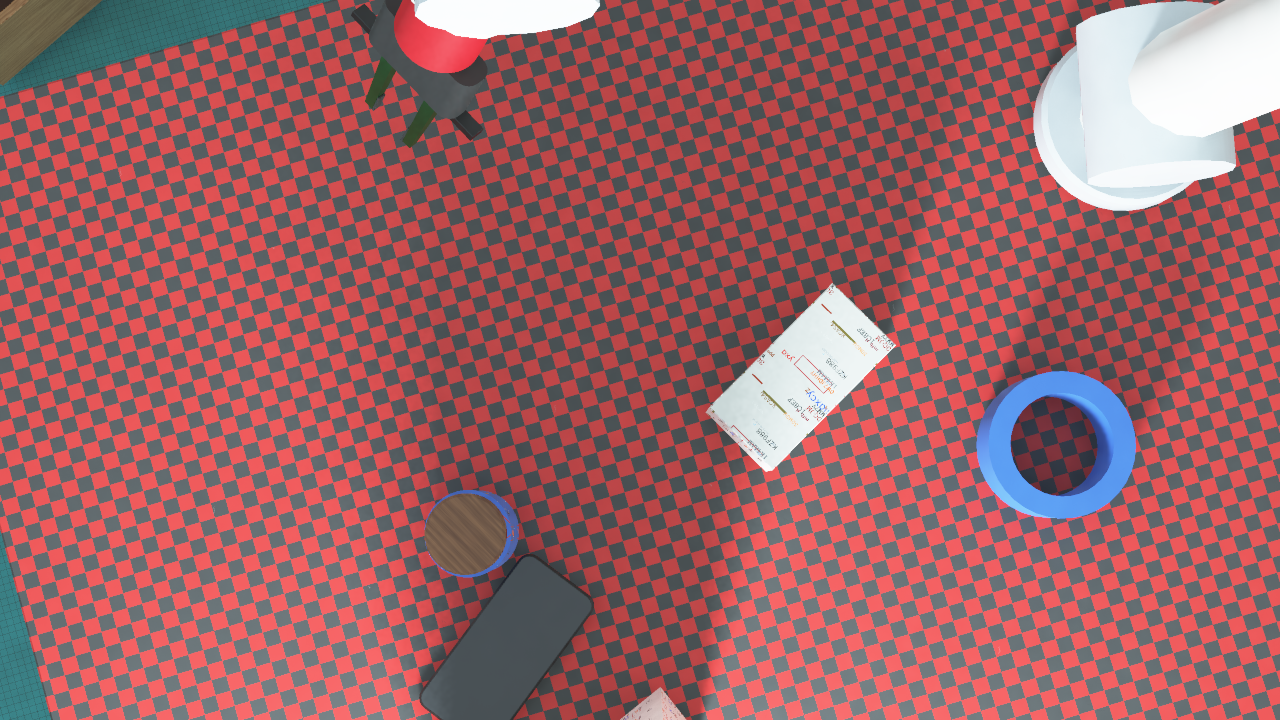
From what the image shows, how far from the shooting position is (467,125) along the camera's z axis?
115.7cm

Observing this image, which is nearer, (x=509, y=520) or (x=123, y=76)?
(x=509, y=520)

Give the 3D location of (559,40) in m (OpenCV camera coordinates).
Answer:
(-0.062, -0.248, 1.386)

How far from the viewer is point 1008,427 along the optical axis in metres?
1.31

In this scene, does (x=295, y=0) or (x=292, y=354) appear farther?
(x=295, y=0)

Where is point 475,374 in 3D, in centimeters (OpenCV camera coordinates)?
(-12.6, 1.1, 136.6)

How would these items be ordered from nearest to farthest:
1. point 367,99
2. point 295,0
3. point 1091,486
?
1. point 367,99
2. point 1091,486
3. point 295,0

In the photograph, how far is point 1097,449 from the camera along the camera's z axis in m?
1.36

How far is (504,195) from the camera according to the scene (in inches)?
54.19

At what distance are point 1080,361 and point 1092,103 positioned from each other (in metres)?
0.21

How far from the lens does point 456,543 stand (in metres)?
1.25

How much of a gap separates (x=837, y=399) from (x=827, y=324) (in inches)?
2.16

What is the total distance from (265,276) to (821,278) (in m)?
0.43

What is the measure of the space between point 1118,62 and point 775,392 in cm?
33.4

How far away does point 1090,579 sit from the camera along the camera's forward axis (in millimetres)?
1352

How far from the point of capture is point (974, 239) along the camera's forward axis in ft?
4.50

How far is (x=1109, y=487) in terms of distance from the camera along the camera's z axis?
1310 millimetres
